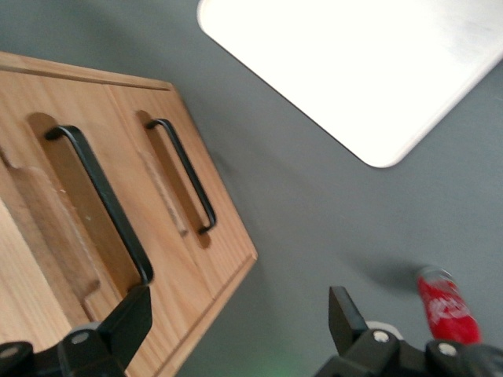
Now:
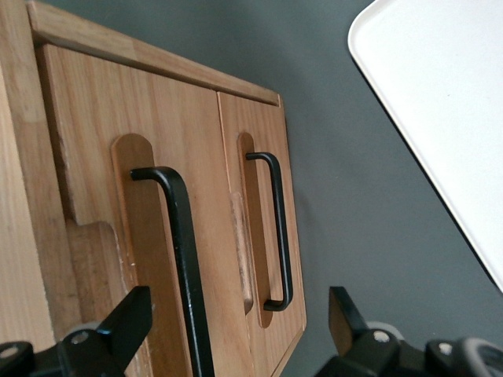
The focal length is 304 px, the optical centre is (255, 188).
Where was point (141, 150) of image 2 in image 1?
[48, 122]
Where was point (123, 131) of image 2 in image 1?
[31, 112]
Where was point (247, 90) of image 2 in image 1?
[135, 81]
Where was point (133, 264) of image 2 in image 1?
[64, 191]
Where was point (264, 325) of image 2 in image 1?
[204, 247]
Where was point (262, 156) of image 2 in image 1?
[158, 122]
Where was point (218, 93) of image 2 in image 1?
[106, 85]
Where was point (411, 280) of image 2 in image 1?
[312, 184]
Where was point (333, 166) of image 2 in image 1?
[228, 121]
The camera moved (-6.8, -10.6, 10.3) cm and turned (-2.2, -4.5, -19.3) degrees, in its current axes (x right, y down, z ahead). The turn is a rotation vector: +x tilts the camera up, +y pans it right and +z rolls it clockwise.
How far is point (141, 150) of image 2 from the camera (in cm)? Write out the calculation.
In image 1: (48, 122)
Lens distortion: small
Corrected for the turn = (48, 122) rotated by (2.2, 4.5, 19.3) degrees = (112, 54)
Shift in y = 54 − 150 = -96 px
Pixels from centre = 54 − 188 = -134 px
Depth = (focal length × move down − pixels from centre × move ahead) ÷ shift = (304 × (-10.6) − (-134) × 10.3) ÷ (-96) = (-3222.4 − (-1380.2)) ÷ (-96) = -1842.2 ÷ (-96) = 19.2 cm
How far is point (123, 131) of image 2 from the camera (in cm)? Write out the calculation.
In image 1: (31, 112)
Lens distortion: small
Corrected for the turn = (31, 112) rotated by (2.2, 4.5, 19.3) degrees = (100, 40)
Shift in y = 40 − 131 = -91 px
Pixels from centre = 40 − 188 = -148 px
Depth = (focal length × move down − pixels from centre × move ahead) ÷ shift = (304 × (-10.6) − (-148) × 10.3) ÷ (-91) = (-3222.4 − (-1524.4)) ÷ (-91) = -1698 ÷ (-91) = 18.7 cm
